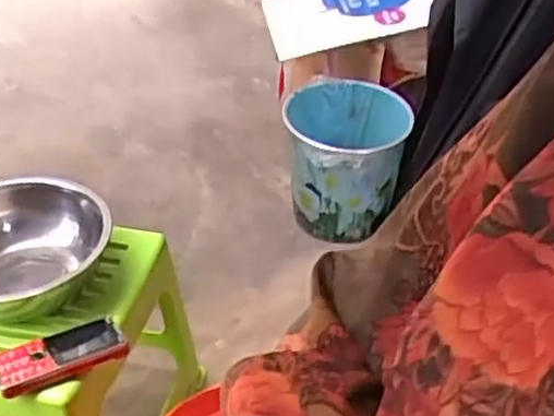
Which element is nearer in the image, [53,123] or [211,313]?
[211,313]

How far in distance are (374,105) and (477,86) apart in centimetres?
20.0

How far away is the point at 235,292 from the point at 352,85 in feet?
1.296

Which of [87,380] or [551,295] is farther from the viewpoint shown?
[87,380]

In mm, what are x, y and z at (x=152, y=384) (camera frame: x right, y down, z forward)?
(-185, 262, 1084)

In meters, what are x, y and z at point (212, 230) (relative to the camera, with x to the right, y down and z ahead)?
(-0.110, 0.040, 1.253)

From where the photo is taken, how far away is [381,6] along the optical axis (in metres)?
1.236

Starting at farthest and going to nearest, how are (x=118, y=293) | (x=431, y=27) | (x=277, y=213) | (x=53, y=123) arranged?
1. (x=53, y=123)
2. (x=277, y=213)
3. (x=431, y=27)
4. (x=118, y=293)

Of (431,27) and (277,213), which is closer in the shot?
(431,27)

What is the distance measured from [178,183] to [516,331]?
1.161m

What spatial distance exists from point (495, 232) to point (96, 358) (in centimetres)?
55.6

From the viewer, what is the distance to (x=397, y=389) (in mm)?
235

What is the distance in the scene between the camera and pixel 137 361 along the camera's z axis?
110.5 centimetres

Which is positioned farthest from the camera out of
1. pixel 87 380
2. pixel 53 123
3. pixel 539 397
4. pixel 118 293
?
pixel 53 123

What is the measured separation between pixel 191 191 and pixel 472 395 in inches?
45.25

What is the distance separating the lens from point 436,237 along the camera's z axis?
0.322 meters

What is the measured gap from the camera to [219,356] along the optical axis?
1137 mm

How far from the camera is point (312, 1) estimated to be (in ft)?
4.125

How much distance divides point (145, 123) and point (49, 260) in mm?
714

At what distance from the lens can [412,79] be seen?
4.110ft

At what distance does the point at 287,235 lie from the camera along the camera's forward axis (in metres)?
1.247

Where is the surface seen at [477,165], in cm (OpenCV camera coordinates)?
(8.3, -1.8, 30.2)

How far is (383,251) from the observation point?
386mm
